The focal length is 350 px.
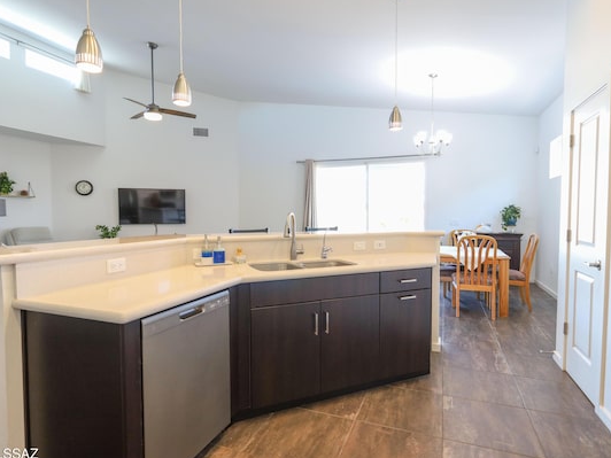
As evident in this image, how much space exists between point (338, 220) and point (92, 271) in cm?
542

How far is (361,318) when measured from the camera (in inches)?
89.8

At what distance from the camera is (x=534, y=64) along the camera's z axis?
410cm

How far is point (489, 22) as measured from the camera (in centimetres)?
330

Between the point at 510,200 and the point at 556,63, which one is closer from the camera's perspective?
the point at 556,63

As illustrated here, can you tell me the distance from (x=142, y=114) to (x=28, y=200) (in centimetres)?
323

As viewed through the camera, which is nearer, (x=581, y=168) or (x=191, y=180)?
(x=581, y=168)

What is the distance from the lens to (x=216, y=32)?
13.2ft

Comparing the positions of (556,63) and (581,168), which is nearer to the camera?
(581,168)

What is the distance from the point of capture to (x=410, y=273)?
96.5 inches

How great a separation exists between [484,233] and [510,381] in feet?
11.7

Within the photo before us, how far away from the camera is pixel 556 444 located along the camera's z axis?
5.93 feet

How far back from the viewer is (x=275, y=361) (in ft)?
6.72

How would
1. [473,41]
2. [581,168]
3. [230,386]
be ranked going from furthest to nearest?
[473,41], [581,168], [230,386]

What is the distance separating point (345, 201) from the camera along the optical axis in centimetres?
678

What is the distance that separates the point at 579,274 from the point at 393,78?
11.6 ft

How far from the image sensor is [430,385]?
244cm

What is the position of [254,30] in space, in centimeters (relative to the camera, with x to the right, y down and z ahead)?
(-57, -222, 388)

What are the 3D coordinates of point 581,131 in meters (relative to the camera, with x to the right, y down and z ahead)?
(1.98, -0.70, 2.49)

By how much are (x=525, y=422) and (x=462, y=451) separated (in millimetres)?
530

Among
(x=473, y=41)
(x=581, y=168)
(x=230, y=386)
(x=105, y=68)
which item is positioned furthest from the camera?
(x=105, y=68)

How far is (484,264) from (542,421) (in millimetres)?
2283

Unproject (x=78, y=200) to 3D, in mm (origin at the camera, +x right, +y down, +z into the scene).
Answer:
(-4130, -520, 6299)
